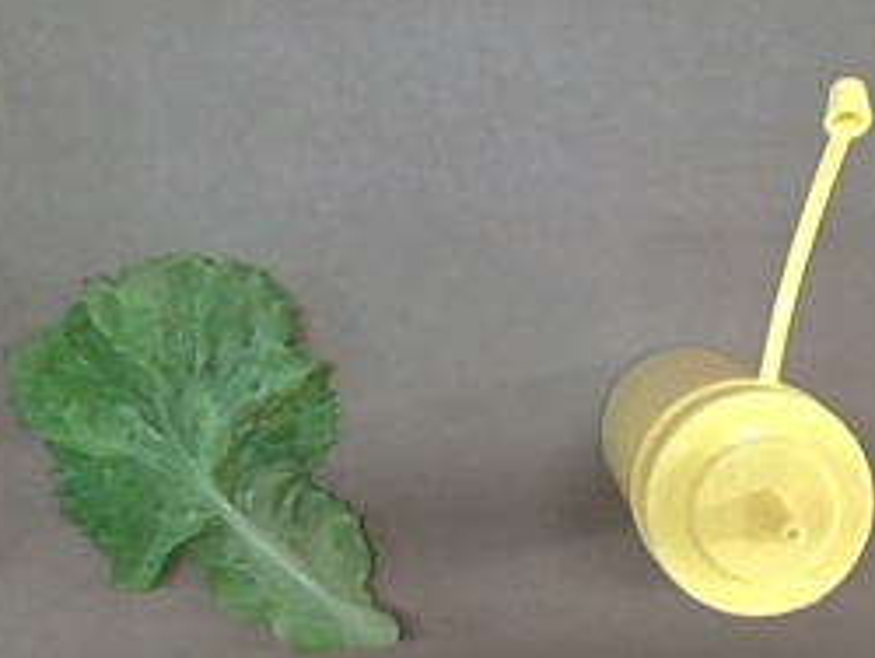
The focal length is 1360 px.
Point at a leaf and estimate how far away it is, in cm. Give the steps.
Pixel: (180, 407)
Edge pixels: (136, 267), (231, 615)
Size in pixels = sqrt((231 - 136)^2 + (615 - 267)^2) = 361 px
Physical size ≈ 13.7 cm
Depth = focal length * physical size / size in pixels = 1360 * 13.7 / 361 = 51.6 cm
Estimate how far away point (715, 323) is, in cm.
51.7
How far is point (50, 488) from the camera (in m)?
0.530
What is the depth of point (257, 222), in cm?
51.4
